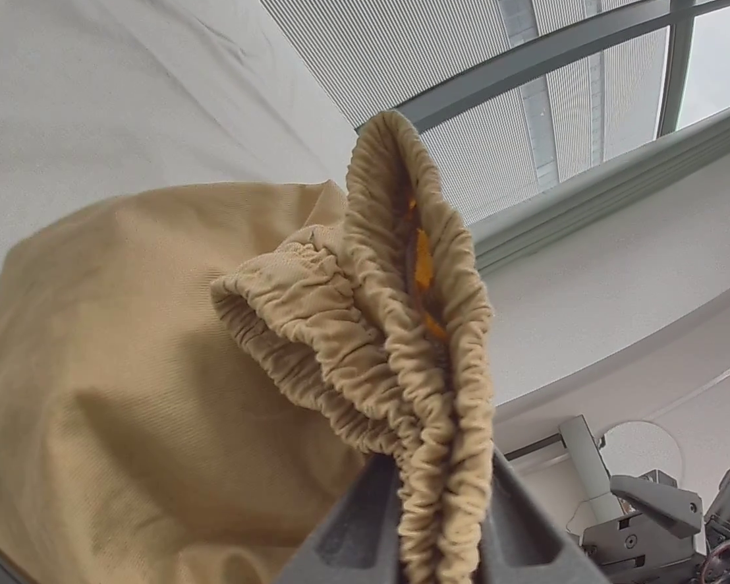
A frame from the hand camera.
[request] Does the spot at pixel column 663, row 10 or the spot at pixel column 653, row 236 sit farther from the camera? Answer in a sentence.
[reply] Between the spot at pixel column 663, row 10 and the spot at pixel column 653, row 236, the object deeper in the scene is the spot at pixel column 653, row 236.
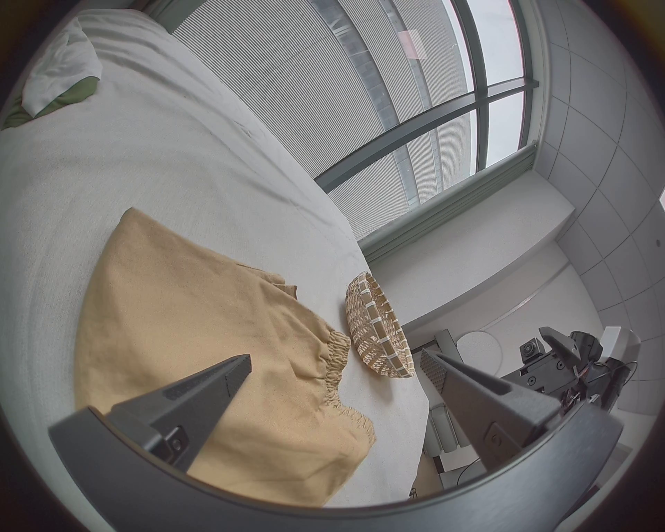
[request] Does the spot at pixel column 294, row 404 or the spot at pixel column 450, row 256 sit farther from the camera? Answer in a sentence.
[reply] Between the spot at pixel column 294, row 404 and the spot at pixel column 450, row 256, the object deeper in the scene is the spot at pixel column 450, row 256.
